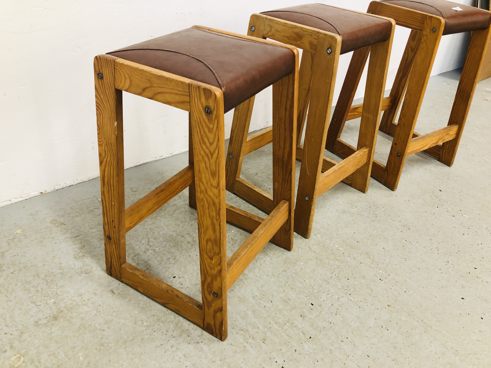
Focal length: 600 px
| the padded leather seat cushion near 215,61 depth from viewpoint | 1288 millimeters |
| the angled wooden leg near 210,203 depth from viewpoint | 1297 millimeters |
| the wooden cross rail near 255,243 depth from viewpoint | 1527 millimeters |
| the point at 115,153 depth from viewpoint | 1394 millimeters |
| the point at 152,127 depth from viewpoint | 2081 millimeters |
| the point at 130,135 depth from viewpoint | 2038 millimeters |
